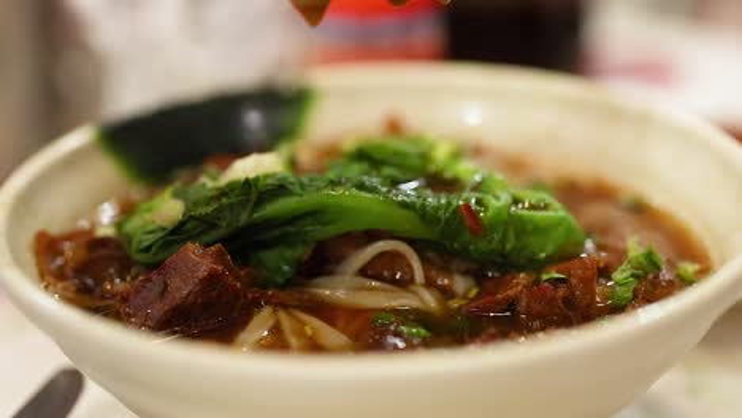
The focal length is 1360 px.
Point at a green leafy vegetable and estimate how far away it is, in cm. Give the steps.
Position in the image: (349, 209)
Edge pixels: (121, 222), (571, 219)
Apparent size = √((571 - 121)² + (222 - 219)²) = 450 px
True size ≈ 11.3 cm
Distance from the camera = focal length · true size / apparent size = 1360 · 11.3 / 450 = 34.2 cm
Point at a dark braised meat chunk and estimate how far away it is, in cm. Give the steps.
Position in the image: (541, 296)
Edge pixels: (462, 309), (595, 288)
Apparent size = √((595 - 462)² + (309 - 288)²) = 135 px
True size ≈ 3.3 cm
Distance from the camera = focal length · true size / apparent size = 1360 · 3.3 / 135 = 33.2 cm
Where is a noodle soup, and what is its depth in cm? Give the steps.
Position in the image: (368, 250)
Edge pixels: (35, 255), (696, 246)
Apparent size = √((696 - 35)² + (255 - 246)²) = 661 px
True size ≈ 16.7 cm
Distance from the camera = focal length · true size / apparent size = 1360 · 16.7 / 661 = 34.4 cm
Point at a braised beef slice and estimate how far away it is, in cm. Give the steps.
Position in the image: (187, 293)
Edge pixels: (121, 312), (240, 277)
Apparent size = √((240 - 121)² + (312 - 277)²) = 124 px
True size ≈ 3.0 cm
Distance from the camera = focal length · true size / apparent size = 1360 · 3.0 / 124 = 32.9 cm
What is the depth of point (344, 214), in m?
0.335
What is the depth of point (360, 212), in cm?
33.4
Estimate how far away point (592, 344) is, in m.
0.277
